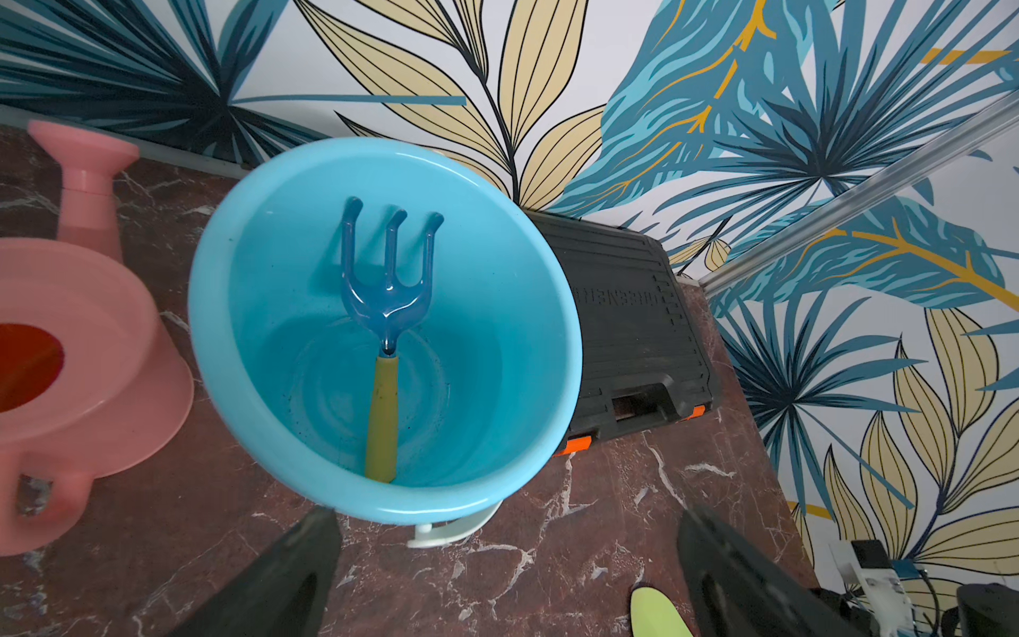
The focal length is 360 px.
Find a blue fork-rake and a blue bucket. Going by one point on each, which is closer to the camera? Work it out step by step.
Blue fork-rake: pixel (388, 286), depth ≈ 27.7 cm
Blue bucket: pixel (497, 308), depth ≈ 31.3 cm
Depths: 27.7 < 31.3
Closer to the camera: blue fork-rake
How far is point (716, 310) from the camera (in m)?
0.827
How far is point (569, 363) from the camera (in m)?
0.238
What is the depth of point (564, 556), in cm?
37.6
